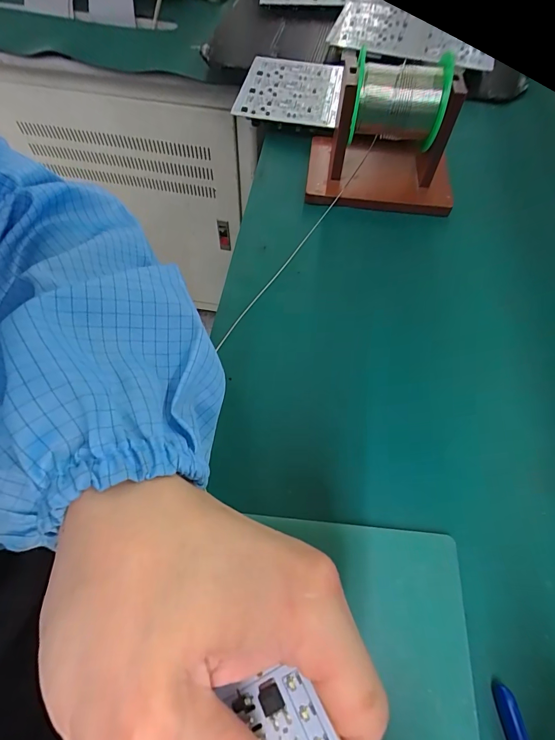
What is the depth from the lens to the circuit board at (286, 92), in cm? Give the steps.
Opposite edges: (241, 86), (339, 99)
True size parallel to the image plane ≈ 11.1 cm
Size in pixels = sqrt((339 - 241)^2 + (99 - 86)^2) = 99 px
Focal length ≈ 370 px
Depth = focal length * true size / size in pixels = 370 * 11.1 / 99 = 41.5 cm
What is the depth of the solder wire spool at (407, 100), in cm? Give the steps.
Opposite edges: (360, 50), (350, 143)
True size parallel to the image plane ≈ 8.0 cm
Size in pixels = sqrt((360 - 350)^2 + (143 - 50)^2) = 94 px
Depth = focal length * true size / size in pixels = 370 * 8.0 / 94 = 31.5 cm
